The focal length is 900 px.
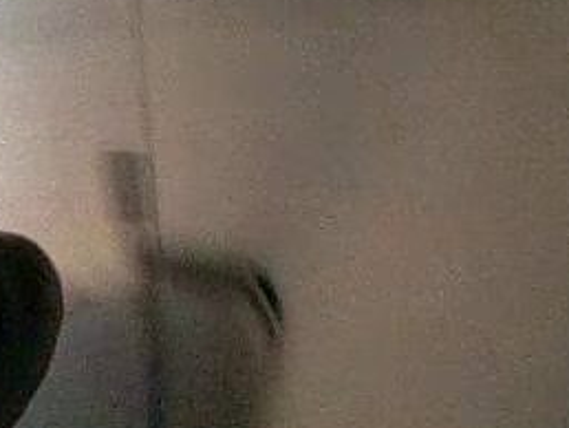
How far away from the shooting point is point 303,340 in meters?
0.59

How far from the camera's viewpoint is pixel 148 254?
0.59 meters

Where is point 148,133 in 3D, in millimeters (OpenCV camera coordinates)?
(-89, -53, 588)

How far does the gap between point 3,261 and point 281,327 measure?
1.650 feet

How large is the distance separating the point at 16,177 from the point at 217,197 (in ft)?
0.44

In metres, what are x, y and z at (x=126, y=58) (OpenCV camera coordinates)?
(-0.104, -0.103, 0.589)

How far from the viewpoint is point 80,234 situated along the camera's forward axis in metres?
0.59

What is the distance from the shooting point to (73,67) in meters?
0.59

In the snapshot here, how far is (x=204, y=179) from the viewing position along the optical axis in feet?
1.93

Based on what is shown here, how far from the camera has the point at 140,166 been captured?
58.8 centimetres

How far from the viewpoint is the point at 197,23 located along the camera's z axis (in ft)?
1.93

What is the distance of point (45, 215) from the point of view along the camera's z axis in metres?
0.59

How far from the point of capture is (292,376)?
58.8 cm

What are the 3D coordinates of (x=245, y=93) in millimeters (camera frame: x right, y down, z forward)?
(-25, -79, 588)
